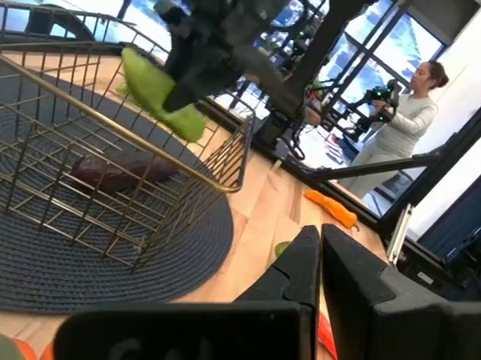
> Sideways move to line up with the eggplant, please.
Left by 21.1 centimetres
> Tell me how to nudge the arm so it's aiming right at the basket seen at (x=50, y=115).
Left by 29.6 centimetres and up by 0.1 centimetres
> Advance the TCP 20 centimetres along its approach direction: would it remain short of the basket?
Yes
> How far in the gripper's pointing direction does the eggplant lie beyond the fingertips?
About 21.5 centimetres
